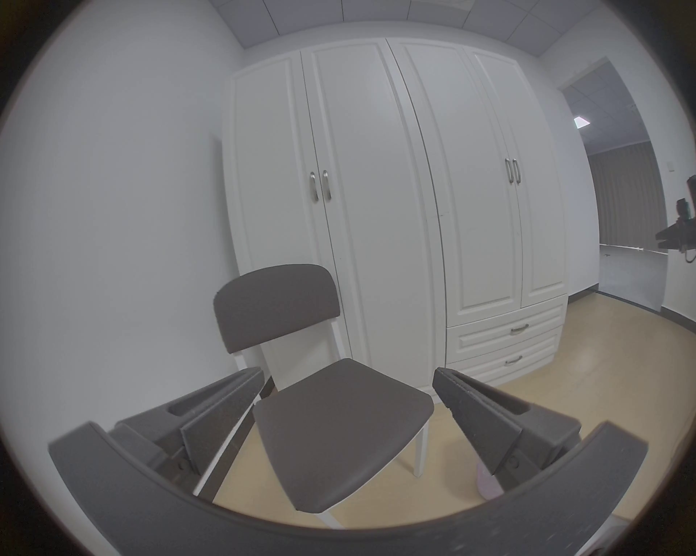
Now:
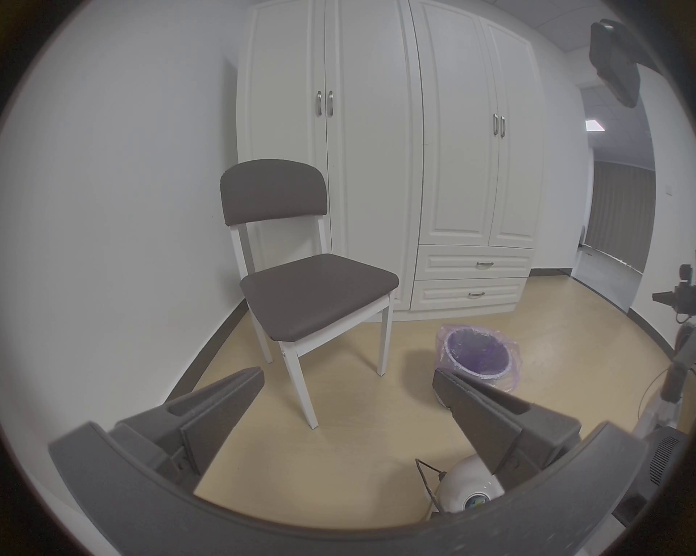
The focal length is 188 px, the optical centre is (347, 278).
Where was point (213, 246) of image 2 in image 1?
[223, 345]
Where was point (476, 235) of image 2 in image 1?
[507, 301]
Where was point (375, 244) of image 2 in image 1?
[398, 336]
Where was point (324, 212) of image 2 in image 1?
[337, 314]
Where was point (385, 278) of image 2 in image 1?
[420, 405]
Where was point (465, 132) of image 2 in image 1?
[480, 190]
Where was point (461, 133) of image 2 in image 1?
[476, 192]
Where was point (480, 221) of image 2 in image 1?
[510, 285]
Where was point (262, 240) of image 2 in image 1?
[274, 342]
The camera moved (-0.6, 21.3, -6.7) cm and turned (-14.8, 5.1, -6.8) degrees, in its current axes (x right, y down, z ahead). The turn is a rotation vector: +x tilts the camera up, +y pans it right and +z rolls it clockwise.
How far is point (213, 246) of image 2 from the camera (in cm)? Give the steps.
In image 1: (223, 345)
Lens distortion: too large to triangulate
Depth ≈ 82.9 cm
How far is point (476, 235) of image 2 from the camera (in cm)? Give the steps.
In image 1: (507, 301)
Lens distortion: too large to triangulate
Depth ≈ 80.5 cm
